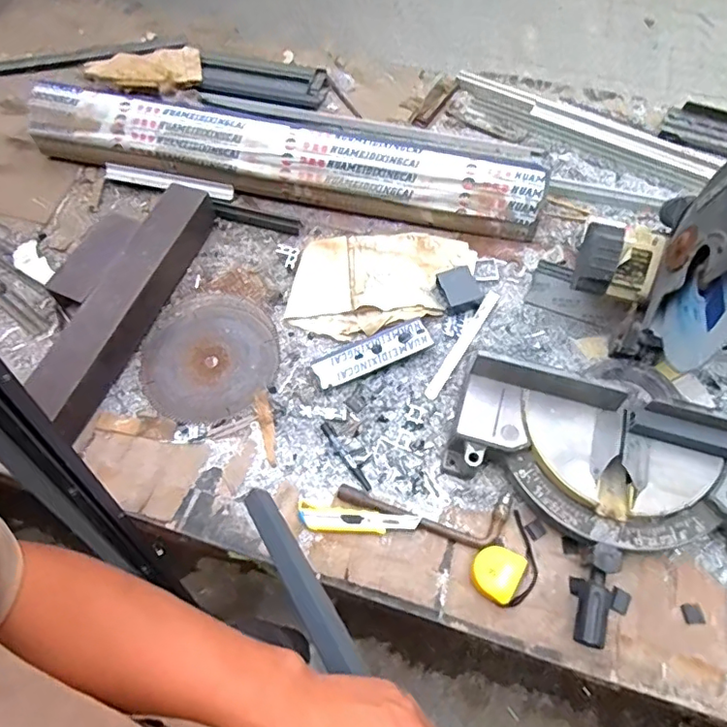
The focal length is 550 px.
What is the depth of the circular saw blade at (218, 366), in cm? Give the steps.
Opposite edges: (140, 358), (280, 358)
Physical span across the line of sight: about 25.3 cm
Apparent span = 280 - 140 = 140 px
Distance = focal length * physical span / apparent span = 550 * 25.3 / 140 = 99.4 cm
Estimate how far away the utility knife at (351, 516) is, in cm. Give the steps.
Opposite edges: (297, 513), (415, 529)
Physical span across the line of sight: about 18.0 cm
Apparent span = sqrt((415 - 297)^2 + (529 - 513)^2) = 119 px
Distance = focal length * physical span / apparent span = 550 * 18.0 / 119 = 83.2 cm
